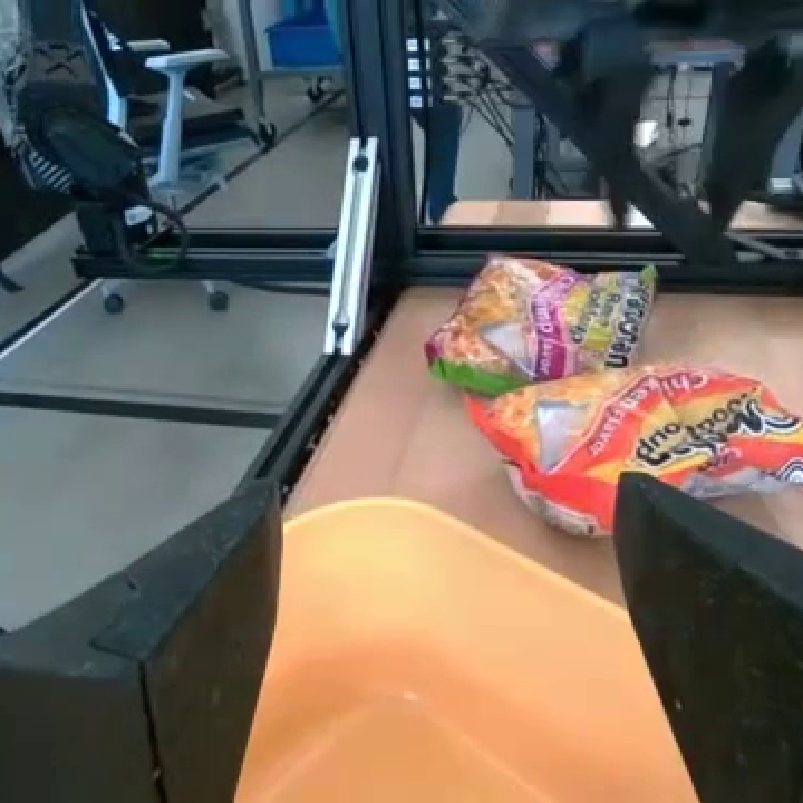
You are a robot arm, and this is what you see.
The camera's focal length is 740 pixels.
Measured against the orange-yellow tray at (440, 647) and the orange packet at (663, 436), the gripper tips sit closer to the orange-yellow tray.
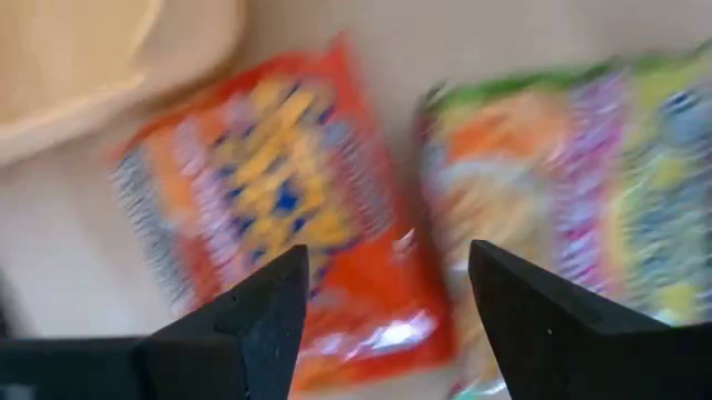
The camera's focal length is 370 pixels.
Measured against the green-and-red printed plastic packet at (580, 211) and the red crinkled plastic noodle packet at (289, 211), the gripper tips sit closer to the red crinkled plastic noodle packet.
